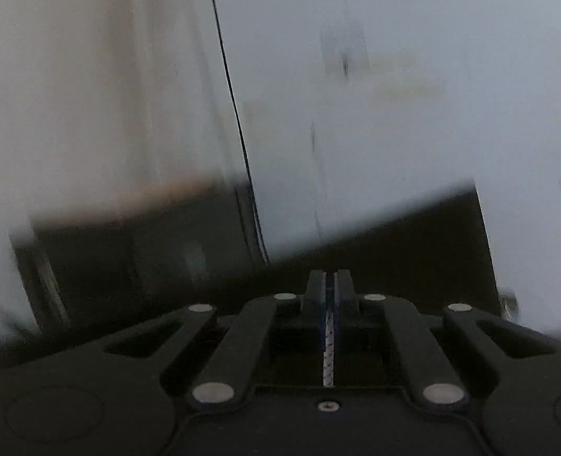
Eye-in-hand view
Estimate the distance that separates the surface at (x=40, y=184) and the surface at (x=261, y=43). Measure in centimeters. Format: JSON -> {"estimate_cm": 43.3}
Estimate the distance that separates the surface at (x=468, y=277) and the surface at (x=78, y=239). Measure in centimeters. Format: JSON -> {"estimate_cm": 44.5}
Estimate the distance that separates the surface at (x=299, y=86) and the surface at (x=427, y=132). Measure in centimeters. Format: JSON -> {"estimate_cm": 22.9}
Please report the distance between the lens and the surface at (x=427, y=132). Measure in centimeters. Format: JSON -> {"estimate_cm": 58.9}
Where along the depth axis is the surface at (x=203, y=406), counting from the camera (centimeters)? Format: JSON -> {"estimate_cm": 5.9}
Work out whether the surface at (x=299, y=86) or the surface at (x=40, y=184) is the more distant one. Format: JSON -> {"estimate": "surface at (x=299, y=86)"}
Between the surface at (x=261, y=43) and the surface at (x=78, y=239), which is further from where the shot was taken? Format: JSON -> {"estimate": "surface at (x=261, y=43)"}
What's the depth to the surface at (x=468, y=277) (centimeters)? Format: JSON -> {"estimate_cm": 42.4}
